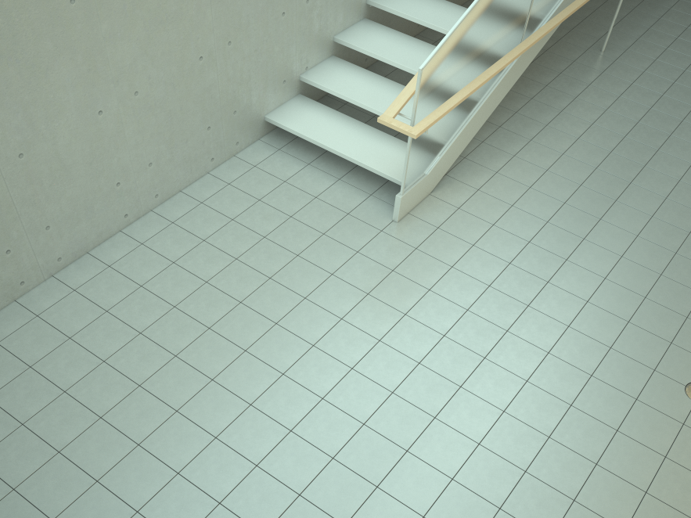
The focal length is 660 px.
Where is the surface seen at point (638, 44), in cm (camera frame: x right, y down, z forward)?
(316, -221, 813)

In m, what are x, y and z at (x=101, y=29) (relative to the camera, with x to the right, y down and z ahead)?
(-1.49, -1.33, 4.57)

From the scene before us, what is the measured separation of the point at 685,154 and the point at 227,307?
448cm

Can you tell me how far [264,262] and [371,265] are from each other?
797 mm

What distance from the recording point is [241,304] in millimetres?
4758

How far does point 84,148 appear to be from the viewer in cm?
475

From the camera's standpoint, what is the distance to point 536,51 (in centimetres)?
652

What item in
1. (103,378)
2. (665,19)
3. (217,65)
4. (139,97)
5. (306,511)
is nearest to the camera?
(306,511)

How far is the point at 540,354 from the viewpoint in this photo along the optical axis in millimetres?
4567

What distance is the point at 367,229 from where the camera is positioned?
17.9 ft

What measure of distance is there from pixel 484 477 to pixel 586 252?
7.69 ft

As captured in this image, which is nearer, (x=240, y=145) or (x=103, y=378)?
(x=103, y=378)

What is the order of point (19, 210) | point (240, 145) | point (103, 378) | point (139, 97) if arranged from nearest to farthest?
point (103, 378), point (19, 210), point (139, 97), point (240, 145)

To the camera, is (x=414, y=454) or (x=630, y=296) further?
(x=630, y=296)

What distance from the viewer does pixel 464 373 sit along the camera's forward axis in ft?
14.4

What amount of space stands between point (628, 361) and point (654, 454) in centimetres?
76

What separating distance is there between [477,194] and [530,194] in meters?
0.45

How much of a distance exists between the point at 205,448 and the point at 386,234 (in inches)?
93.2

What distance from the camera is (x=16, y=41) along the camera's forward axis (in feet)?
13.5

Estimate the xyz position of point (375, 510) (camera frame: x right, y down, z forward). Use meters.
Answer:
(0.17, 1.39, 3.56)

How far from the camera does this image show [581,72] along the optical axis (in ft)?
24.9

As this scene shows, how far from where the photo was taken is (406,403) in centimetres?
417
